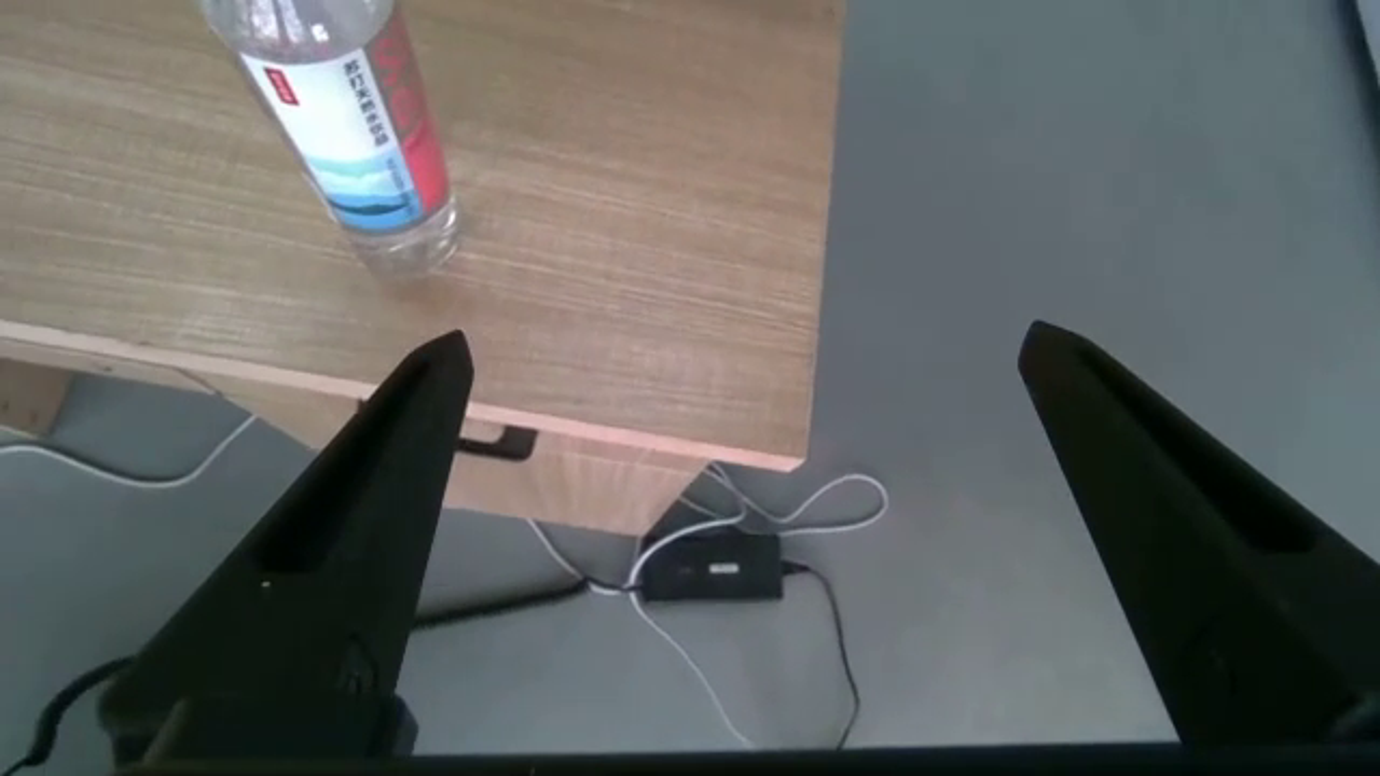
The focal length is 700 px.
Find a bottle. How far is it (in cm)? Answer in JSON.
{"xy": [324, 50], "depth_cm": 21.1}
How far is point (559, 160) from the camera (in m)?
0.39
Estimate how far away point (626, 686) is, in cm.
102.1
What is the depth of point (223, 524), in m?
0.94
